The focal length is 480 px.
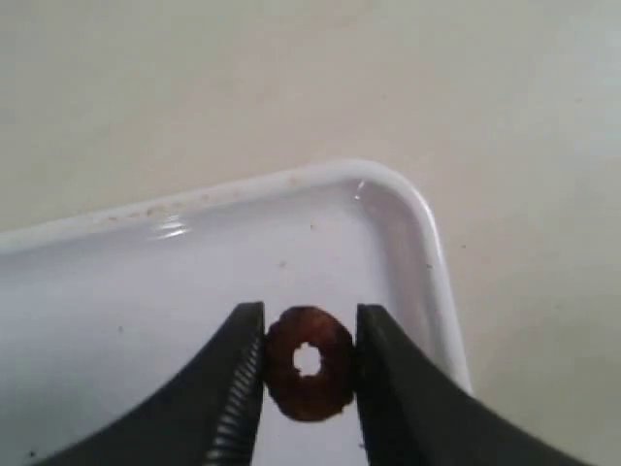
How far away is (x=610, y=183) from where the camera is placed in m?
0.181

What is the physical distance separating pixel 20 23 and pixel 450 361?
194mm

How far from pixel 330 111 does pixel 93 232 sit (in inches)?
3.66

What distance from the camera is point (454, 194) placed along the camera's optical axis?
17.7 cm

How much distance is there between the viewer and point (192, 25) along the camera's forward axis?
0.170 metres

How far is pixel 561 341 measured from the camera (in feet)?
0.595

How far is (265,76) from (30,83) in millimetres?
81

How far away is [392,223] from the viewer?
173mm

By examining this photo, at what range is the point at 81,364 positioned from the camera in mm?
168

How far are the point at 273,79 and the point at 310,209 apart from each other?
1.92 inches

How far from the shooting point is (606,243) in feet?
0.596

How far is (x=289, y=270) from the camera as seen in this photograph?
0.173 m

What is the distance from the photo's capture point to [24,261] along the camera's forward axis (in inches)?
6.54

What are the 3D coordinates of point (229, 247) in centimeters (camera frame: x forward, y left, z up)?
(17.1, 2.8, -1.3)

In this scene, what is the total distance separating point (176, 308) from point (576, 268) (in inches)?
5.86

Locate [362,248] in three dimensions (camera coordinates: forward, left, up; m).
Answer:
(0.174, -0.020, -0.013)

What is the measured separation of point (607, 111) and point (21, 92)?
211mm

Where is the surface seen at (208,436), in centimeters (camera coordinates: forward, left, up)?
(6.4, 1.3, -3.0)
